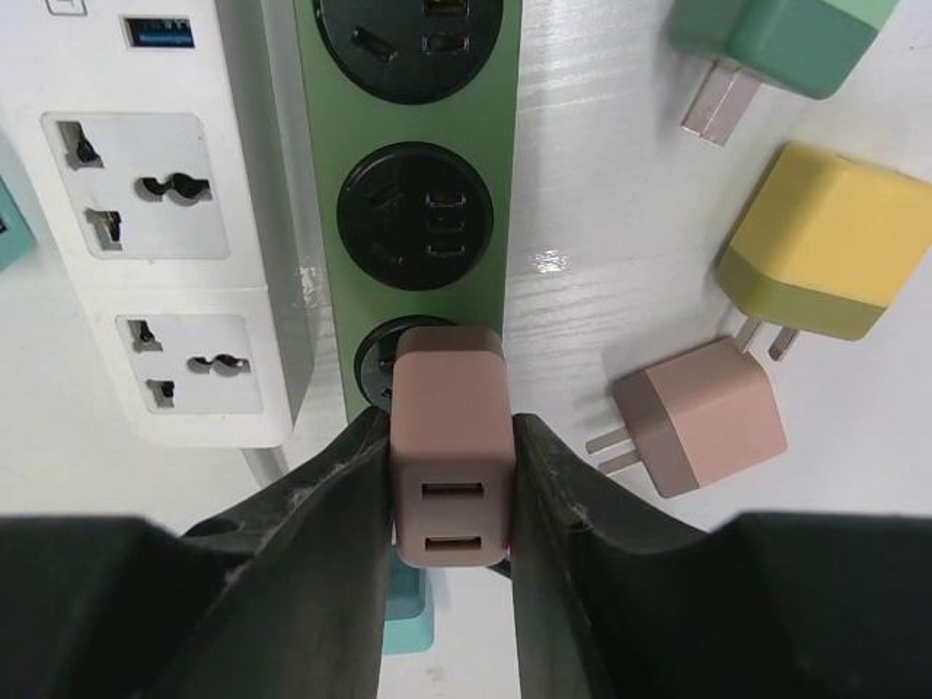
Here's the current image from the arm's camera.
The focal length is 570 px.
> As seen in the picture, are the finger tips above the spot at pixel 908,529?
yes
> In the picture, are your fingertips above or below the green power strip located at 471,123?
below
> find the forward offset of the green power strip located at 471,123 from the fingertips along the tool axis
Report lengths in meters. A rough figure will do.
~0.03m
